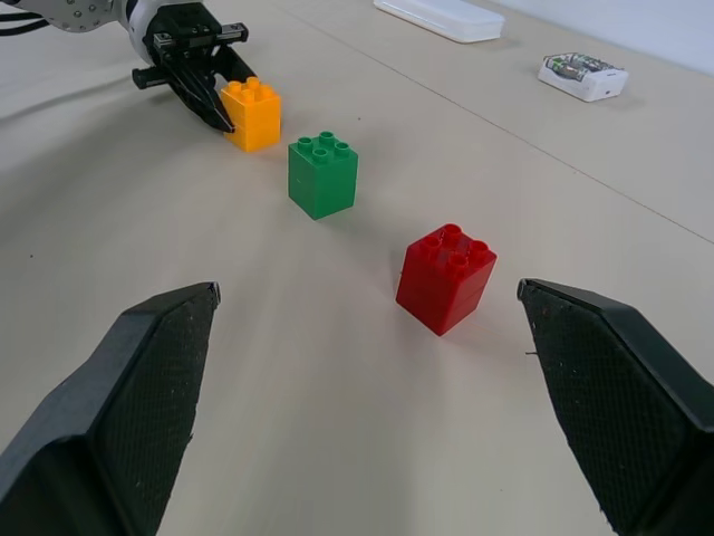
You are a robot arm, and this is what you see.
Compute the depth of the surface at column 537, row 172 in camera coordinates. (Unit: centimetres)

about 33.7 cm

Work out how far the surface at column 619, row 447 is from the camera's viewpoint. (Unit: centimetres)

about 6.8 cm

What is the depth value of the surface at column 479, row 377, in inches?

about 7.8 in

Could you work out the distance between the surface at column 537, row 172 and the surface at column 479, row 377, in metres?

about 0.204 m

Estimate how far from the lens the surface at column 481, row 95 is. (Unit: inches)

about 17.4 in

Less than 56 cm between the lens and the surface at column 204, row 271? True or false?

true

